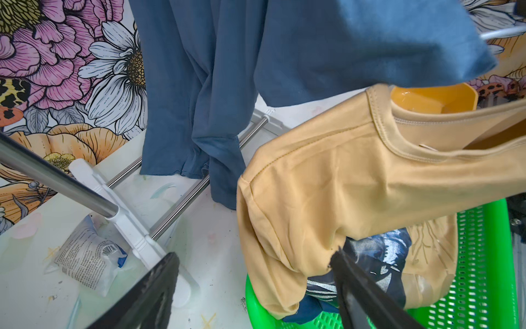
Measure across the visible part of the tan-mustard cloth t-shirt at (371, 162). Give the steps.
Real span ≈ 12.9 cm
Edges: (340, 103), (406, 226)
Apparent span = √((406 - 340)² + (226 - 103)²) = 140 px
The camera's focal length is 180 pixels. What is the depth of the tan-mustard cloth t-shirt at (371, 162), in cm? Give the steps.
Distance from the camera = focal length × real span / apparent span = 180 × 12.9 / 140 = 16.6 cm
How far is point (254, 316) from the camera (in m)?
0.232
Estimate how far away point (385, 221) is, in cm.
17.5
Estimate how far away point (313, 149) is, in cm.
16.3
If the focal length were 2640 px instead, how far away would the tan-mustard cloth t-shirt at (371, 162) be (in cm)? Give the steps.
Distance from the camera = focal length × real span / apparent span = 2640 × 12.9 / 140 = 243.3 cm
